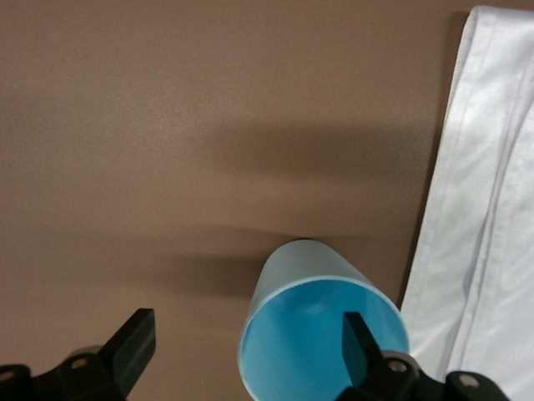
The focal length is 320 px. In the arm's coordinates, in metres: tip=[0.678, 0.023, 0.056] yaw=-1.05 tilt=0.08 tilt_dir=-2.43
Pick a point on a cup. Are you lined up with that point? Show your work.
Cup: pixel (289, 357)
Spot straight below the gripper: (249, 326)
Gap right in the image ≈ 0.022 m
Gap up in the image ≈ -0.031 m
Image right, in the arm's axes = (cos(yaw), sin(yaw)) = (cos(-1.05), sin(-1.05)) = (0.498, -0.867)
Image up, in the arm's axes = (-sin(yaw), cos(yaw)) = (0.867, 0.498)
Move = gap right * image right + gap up * image up = 0.022 * (0.498, -0.867) + (-0.031) * (0.867, 0.498) = (-0.016, -0.035) m
New position = tip + move = (0.678, 0.023) + (-0.016, -0.035) = (0.662, -0.012) m
Distance to move = sqrt((-0.016)^2 + (-0.035)^2) = 0.038 m
Lined up (within 0.02 m)? 0.038 >= 0.02, so no
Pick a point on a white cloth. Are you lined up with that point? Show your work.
White cloth: pixel (468, 307)
Spot straight below the gripper: (249, 326)
Gap right in the image ≈ 0.151 m
Gap up in the image ≈ -0.023 m, after correcting for the viewing angle (in raw pixels, the point is above the landing spot)
Image right, in the arm's axes = (cos(yaw), sin(yaw)) = (cos(-1.05), sin(-1.05)) = (0.498, -0.867)
Image up, in the arm's axes = (-sin(yaw), cos(yaw)) = (0.867, 0.498)
Move = gap right * image right + gap up * image up = 0.151 * (0.498, -0.867) + (-0.023) * (0.867, 0.498) = (0.055, -0.142) m
New position = tip + move = (0.678, 0.023) + (0.055, -0.142) = (0.733, -0.119) m
Distance to move = sqrt(0.055^2 + (-0.142)^2) = 0.152 m
Lined up (within 0.02 m)? 0.152 >= 0.02, so no
